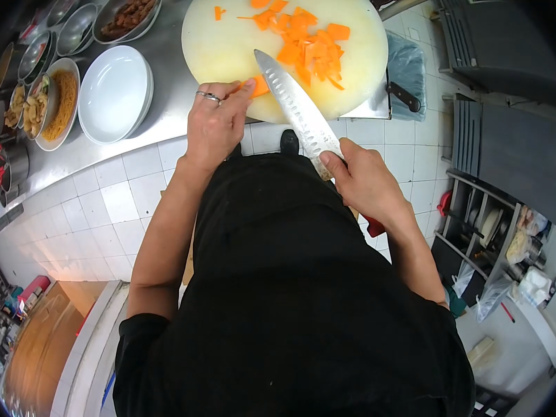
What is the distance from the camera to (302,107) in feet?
0.909

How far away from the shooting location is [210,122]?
252 millimetres

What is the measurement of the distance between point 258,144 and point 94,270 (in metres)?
1.707

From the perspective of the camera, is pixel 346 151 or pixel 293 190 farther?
pixel 293 190

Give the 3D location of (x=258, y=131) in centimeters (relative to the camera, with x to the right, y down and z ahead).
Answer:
(-11.0, -43.5, 114.4)

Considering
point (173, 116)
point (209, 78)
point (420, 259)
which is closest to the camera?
point (420, 259)

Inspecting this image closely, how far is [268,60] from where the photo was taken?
25.9 centimetres

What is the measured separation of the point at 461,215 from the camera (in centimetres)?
131.0

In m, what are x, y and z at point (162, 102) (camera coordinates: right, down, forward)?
(-0.242, -0.230, 0.365)

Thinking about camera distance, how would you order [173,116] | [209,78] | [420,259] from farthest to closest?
[173,116] > [209,78] > [420,259]

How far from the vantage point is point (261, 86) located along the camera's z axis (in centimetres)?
28.2

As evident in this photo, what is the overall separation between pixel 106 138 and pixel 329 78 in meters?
0.445

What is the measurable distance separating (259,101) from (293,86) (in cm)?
7.2

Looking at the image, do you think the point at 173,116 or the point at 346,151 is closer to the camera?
the point at 346,151

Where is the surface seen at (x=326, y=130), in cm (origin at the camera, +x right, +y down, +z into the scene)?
(6.9, -11.1, 28.3)

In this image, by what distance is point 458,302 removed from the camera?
1295 mm

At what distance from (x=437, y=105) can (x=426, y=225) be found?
100.7cm

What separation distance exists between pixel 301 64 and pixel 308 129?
120 millimetres

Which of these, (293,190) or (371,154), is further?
(293,190)

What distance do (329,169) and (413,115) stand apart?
0.664 m

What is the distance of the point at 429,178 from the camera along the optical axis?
1350mm

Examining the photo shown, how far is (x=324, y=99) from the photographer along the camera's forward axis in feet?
1.050

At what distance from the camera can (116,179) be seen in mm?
1086
